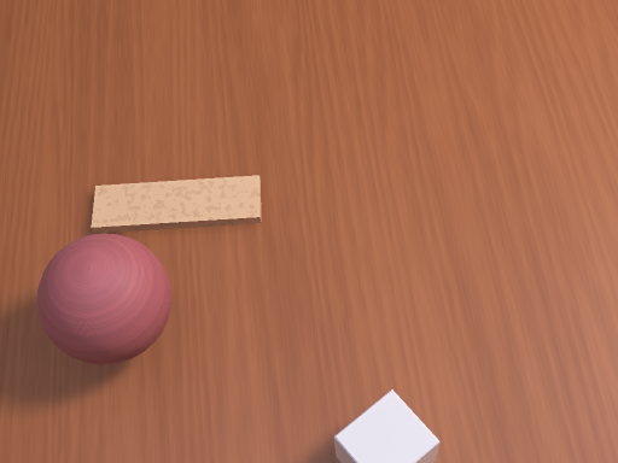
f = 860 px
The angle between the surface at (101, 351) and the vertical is 12°.
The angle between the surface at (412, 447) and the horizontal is 0°.
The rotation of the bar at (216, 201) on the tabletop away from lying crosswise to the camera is 2°.
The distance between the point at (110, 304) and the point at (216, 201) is 11.1 centimetres.
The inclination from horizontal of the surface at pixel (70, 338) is 64°.
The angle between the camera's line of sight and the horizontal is 59°.
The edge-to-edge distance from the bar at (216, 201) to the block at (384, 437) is 13.3 centimetres.
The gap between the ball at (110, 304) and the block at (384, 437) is 10.3 centimetres.
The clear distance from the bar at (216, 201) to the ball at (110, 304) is 3.2 centimetres.
